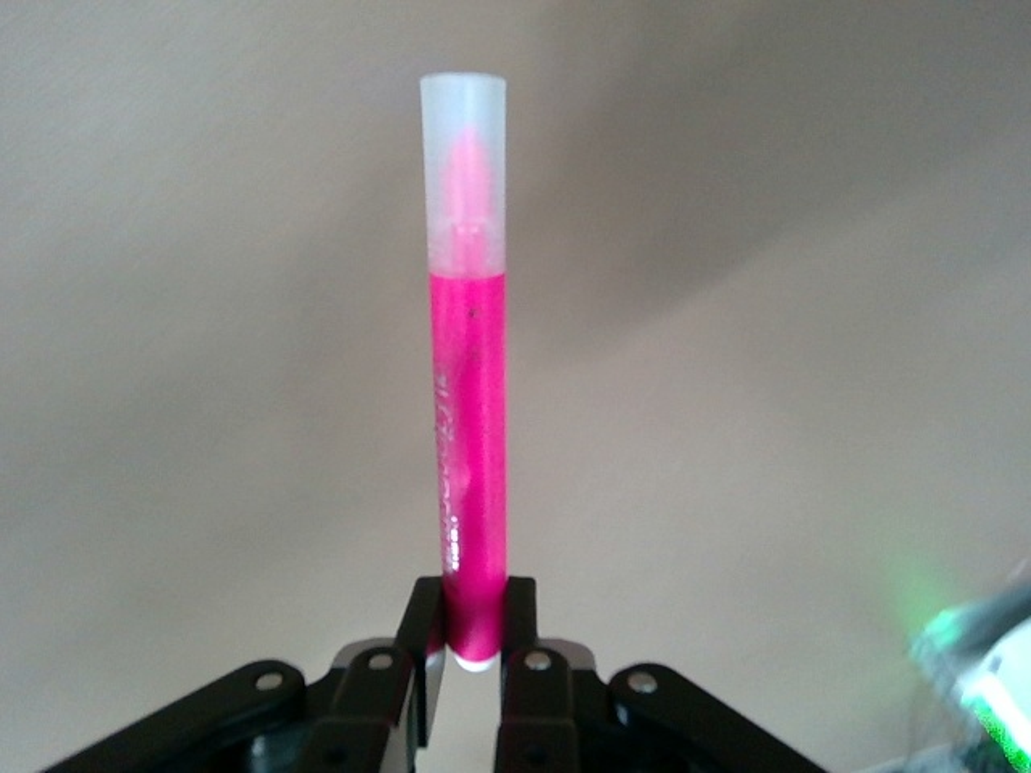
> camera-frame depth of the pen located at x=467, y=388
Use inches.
4.9
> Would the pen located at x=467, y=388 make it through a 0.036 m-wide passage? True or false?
True
